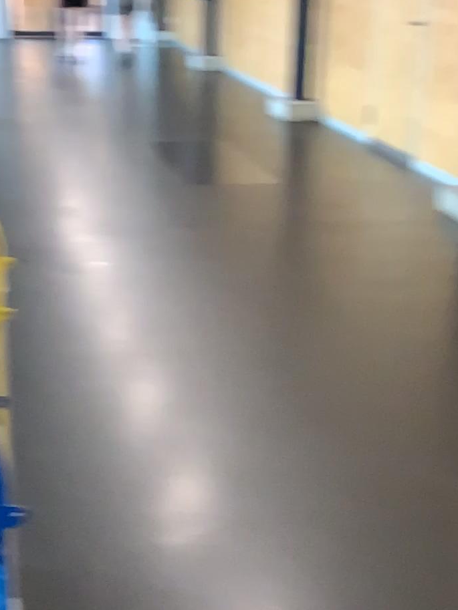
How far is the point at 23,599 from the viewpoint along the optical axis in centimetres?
259

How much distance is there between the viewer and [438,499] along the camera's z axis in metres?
3.24

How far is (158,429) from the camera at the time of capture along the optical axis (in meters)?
3.65

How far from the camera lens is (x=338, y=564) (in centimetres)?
288

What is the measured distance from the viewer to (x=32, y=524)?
2979 millimetres

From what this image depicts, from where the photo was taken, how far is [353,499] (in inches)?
127

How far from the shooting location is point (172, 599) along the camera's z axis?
106 inches

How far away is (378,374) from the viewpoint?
13.6ft

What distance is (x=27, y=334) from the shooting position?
441 centimetres

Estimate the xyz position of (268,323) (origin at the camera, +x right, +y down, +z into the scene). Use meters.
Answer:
(0.17, 0.08, 4.63)

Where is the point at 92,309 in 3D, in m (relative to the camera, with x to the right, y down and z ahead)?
(-0.61, 0.02, 4.76)
